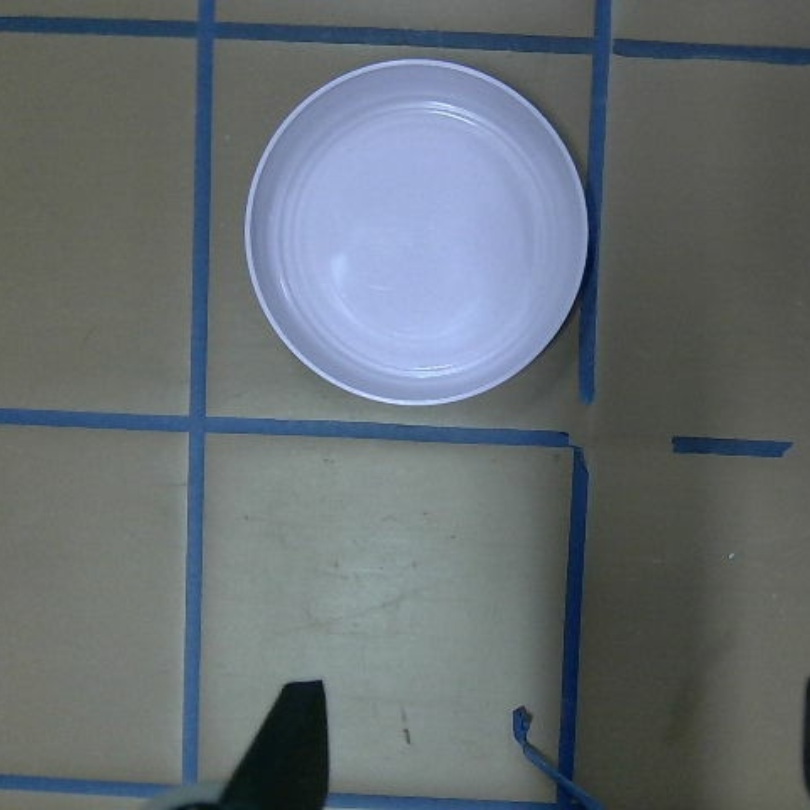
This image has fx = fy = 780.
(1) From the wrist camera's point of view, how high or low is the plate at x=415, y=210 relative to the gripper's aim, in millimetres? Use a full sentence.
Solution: The up/down offset of the plate at x=415, y=210 from the tool axis, in the gripper's own frame, is 144mm up.
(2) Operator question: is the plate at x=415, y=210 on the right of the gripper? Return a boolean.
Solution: false
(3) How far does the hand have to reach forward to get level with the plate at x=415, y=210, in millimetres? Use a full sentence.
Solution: Along where the gripper points, the separation between its tips and the plate at x=415, y=210 is 331mm.
